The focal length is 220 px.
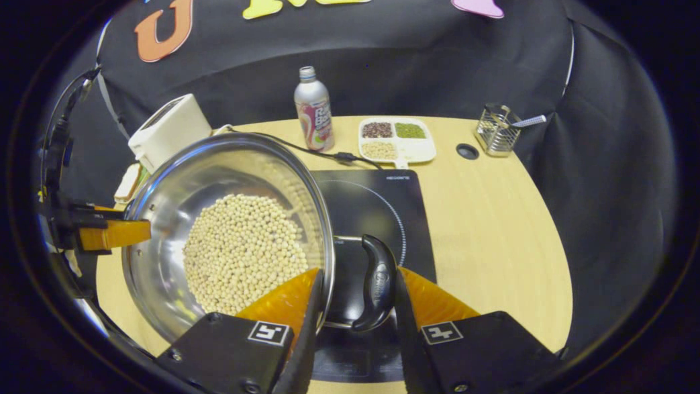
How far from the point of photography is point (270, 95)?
54.4 centimetres

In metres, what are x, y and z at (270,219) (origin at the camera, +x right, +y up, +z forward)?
(-0.084, -0.027, 0.219)

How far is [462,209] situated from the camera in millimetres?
330

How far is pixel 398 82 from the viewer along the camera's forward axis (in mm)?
511

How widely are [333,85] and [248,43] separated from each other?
0.291m

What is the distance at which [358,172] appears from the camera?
335 mm

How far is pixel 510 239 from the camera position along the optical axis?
0.925ft

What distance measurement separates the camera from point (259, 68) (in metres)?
0.458

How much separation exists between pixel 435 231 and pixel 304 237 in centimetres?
20.6

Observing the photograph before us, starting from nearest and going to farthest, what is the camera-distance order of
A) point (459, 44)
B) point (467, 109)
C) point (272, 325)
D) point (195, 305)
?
point (272, 325) < point (195, 305) < point (459, 44) < point (467, 109)

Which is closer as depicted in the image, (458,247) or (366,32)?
(458,247)

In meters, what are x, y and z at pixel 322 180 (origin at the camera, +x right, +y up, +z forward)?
(-0.043, 0.029, 0.333)

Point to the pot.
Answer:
[157, 209]

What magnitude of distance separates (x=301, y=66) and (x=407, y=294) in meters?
0.608

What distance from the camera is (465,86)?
1.616 ft

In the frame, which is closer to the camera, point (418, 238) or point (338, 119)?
point (418, 238)

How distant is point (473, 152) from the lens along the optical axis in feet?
1.345

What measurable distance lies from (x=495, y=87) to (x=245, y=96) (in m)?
0.777
